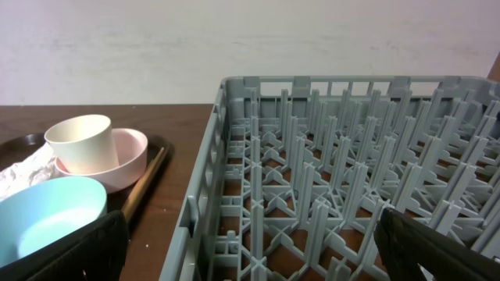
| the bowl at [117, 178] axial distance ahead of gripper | 20.2 centimetres. |
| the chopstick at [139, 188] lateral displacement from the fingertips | 14.3 centimetres to the left. |
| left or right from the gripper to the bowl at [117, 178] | Left. |
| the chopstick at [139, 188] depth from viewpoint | 33.2 centimetres. |
